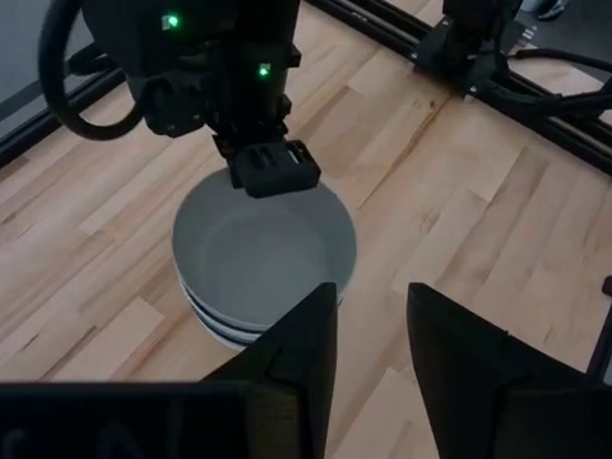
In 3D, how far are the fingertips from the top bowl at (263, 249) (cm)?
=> 31.4
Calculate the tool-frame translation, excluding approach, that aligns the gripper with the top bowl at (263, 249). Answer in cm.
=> 8.7 left; 10.0 down
